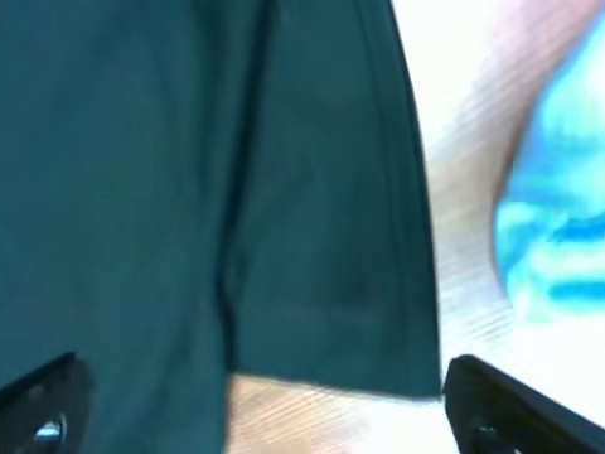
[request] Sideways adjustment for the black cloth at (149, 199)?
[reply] About 3.4 inches to the left, I think.
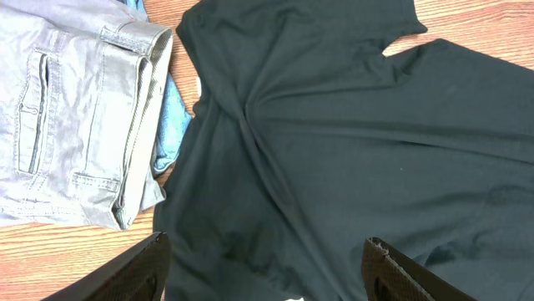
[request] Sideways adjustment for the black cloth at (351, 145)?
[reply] About 4.4 inches to the right, I think.
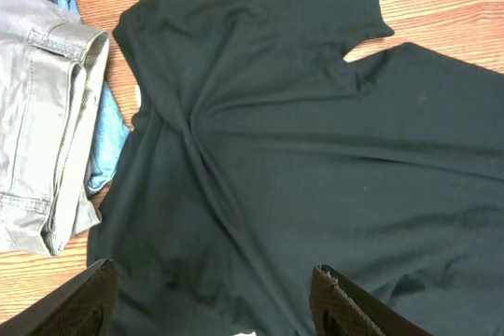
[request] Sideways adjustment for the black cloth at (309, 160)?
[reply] About 4.4 inches to the right, I think.
